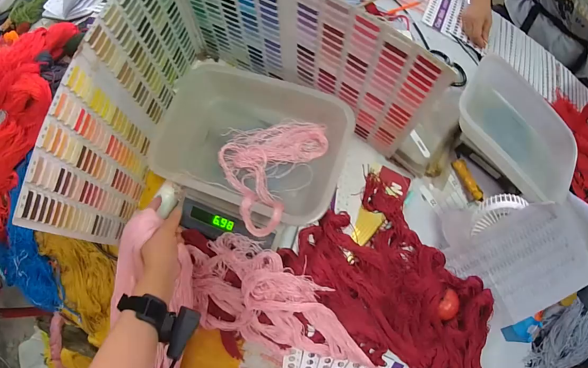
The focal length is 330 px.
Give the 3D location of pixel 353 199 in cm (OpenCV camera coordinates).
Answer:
(10.4, 2.5, 56.3)

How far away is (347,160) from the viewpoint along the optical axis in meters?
0.581

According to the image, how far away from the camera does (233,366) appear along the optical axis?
0.500 m

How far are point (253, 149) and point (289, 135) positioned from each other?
63 mm

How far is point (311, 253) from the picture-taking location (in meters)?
0.515

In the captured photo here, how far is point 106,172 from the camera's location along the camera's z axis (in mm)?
432

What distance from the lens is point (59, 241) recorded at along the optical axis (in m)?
0.476

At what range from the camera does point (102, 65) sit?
0.363 metres

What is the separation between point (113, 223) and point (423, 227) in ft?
1.801

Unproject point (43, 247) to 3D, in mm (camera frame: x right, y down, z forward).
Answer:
(-464, 111, 472)

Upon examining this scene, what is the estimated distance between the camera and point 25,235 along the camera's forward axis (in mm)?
460

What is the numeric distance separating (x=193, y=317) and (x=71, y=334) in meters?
0.883

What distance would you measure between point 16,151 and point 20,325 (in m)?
1.060

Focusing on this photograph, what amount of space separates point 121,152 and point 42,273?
0.997 ft

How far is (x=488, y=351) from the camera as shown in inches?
19.51

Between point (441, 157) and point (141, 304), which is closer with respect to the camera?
point (141, 304)

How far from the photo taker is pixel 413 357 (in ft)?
1.630

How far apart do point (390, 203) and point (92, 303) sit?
1.857 ft

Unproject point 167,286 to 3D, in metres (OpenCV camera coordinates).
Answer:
(-0.158, 0.130, 0.378)
